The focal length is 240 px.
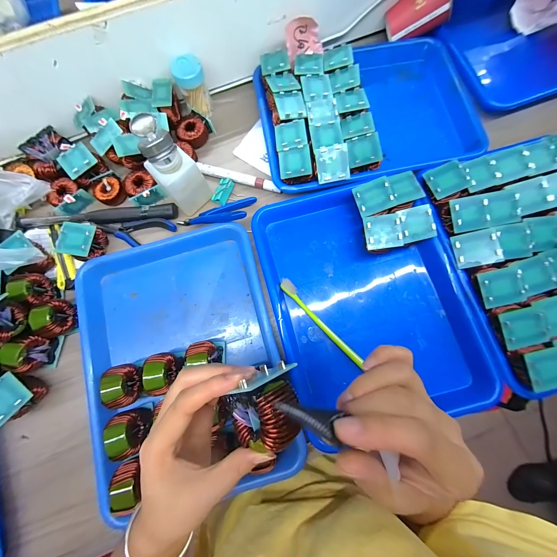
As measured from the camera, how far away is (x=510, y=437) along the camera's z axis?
943 mm

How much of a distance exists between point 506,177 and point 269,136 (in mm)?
348

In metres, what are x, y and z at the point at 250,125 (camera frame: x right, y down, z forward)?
(-0.048, -0.268, 0.412)

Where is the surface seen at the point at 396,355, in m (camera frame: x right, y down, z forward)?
(0.077, 0.050, 0.152)

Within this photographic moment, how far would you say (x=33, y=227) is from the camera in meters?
0.374

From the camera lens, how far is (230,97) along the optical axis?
418 millimetres

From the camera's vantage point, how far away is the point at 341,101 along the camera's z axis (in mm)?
363

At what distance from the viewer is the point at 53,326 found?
302mm

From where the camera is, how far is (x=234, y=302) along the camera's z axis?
0.340 metres

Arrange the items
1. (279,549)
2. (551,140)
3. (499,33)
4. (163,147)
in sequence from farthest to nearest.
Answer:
1. (499,33)
2. (551,140)
3. (163,147)
4. (279,549)

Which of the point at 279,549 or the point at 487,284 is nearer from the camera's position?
the point at 279,549

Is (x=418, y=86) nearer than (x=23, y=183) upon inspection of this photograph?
No

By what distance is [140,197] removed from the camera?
0.358 m

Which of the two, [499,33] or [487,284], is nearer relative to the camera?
[487,284]

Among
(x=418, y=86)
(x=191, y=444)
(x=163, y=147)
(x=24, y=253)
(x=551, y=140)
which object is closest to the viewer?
(x=191, y=444)

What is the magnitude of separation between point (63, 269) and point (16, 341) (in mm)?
109

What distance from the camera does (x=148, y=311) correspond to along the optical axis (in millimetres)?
345

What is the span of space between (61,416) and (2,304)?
0.543 feet

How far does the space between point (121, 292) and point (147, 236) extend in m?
0.094

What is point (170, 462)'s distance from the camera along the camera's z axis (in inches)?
5.84

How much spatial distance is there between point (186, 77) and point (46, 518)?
634 mm

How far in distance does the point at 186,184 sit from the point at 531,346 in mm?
484

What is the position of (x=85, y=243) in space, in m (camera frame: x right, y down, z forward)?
(-0.264, -0.048, 0.322)
